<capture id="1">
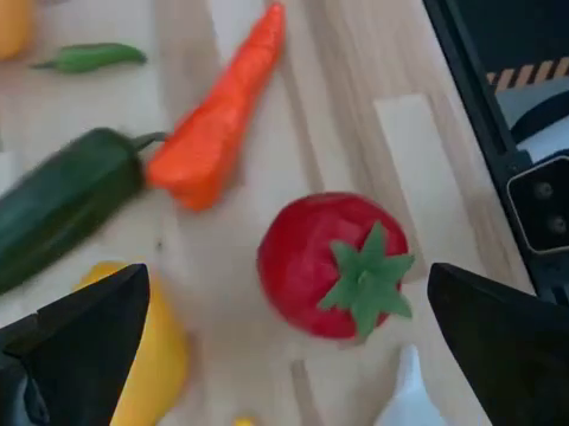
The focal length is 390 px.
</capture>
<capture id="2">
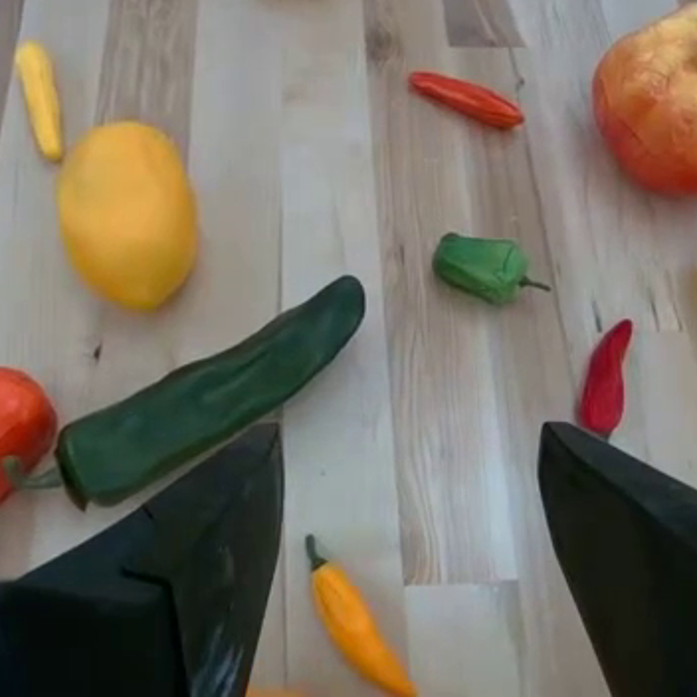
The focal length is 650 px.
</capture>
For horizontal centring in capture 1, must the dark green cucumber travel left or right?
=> right
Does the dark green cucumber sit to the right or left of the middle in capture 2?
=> left
